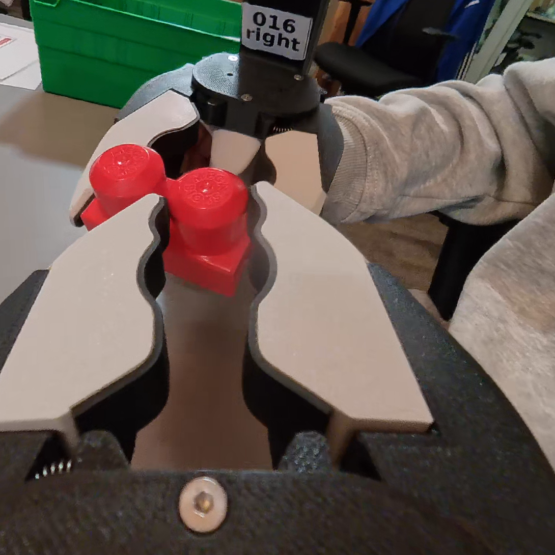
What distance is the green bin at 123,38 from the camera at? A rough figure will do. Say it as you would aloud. thirty-six centimetres
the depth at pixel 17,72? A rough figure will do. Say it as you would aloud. forty-one centimetres
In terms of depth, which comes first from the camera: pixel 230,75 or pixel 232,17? pixel 230,75
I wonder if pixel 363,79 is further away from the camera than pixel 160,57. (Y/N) Y
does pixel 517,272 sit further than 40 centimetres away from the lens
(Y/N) N
